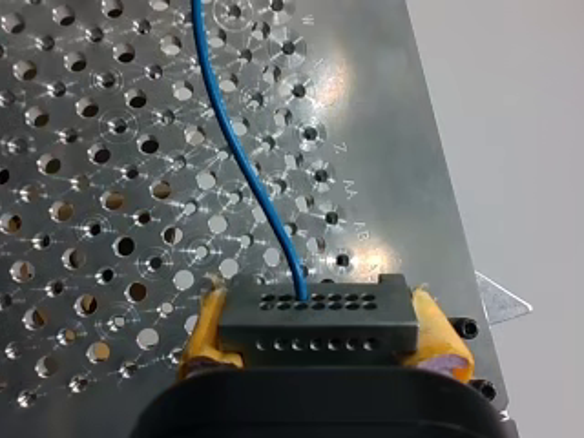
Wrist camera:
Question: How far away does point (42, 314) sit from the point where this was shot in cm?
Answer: 22.6

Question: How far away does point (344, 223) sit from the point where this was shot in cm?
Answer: 25.1

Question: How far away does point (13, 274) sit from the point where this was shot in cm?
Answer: 22.6

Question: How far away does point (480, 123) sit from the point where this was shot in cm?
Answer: 27.8

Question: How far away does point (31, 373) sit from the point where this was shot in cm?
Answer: 22.4

